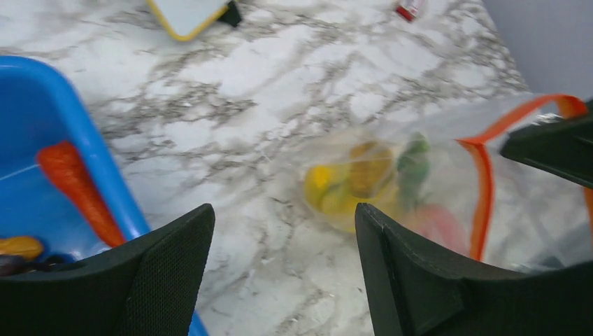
Sideways adjustment for the orange toy carrot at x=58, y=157, in m?
0.232 m to the left
How much lateral travel brings the tool tip in line with the blue bin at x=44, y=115, in m?
0.222 m to the left
Moving forward 0.07 m along where it's aimed, does the hand stay short of the blue bin? True or false?
true
Estimate how far from the lens the orange toy carrot is. Measure in m.
0.299 m
